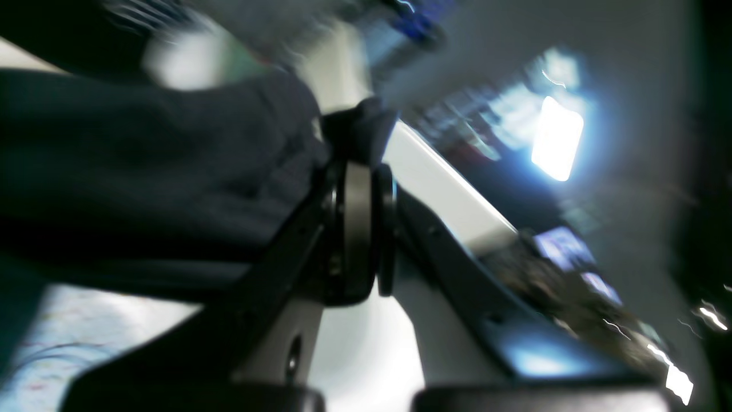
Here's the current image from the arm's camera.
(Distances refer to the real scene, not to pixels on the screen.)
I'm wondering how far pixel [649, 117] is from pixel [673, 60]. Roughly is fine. 13 in
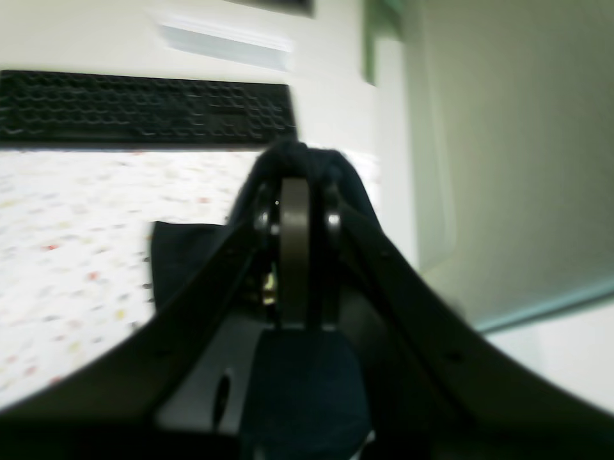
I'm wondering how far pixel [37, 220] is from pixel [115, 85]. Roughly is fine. 9 in
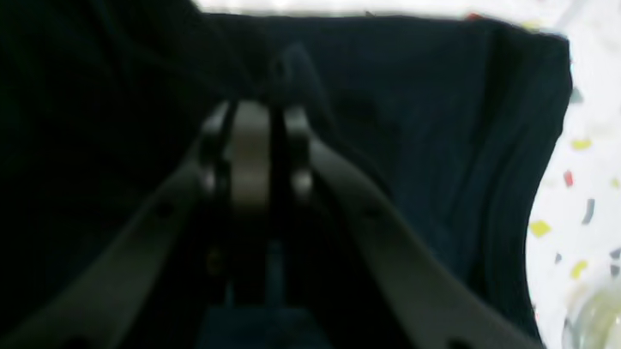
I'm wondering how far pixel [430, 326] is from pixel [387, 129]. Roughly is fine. 6 in
